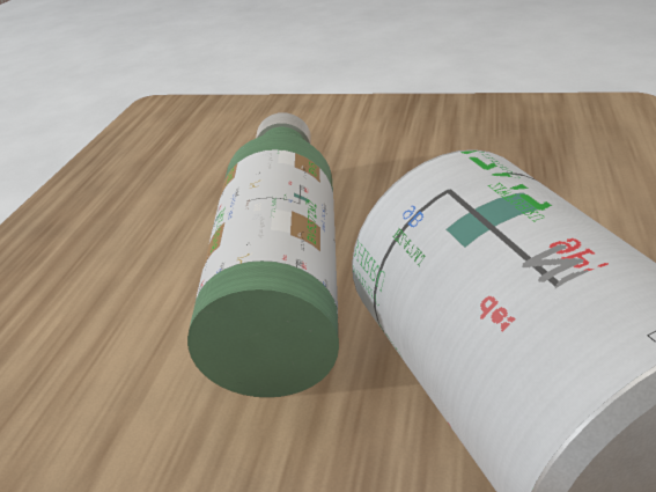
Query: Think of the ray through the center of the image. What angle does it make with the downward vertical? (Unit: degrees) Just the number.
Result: 55
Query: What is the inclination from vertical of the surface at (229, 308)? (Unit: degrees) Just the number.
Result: 0
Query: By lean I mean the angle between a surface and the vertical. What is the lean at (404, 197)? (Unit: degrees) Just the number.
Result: 56
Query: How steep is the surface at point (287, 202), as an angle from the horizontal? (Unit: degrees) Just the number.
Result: 21
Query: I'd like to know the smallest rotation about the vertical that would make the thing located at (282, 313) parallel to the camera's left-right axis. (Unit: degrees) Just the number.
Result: 89
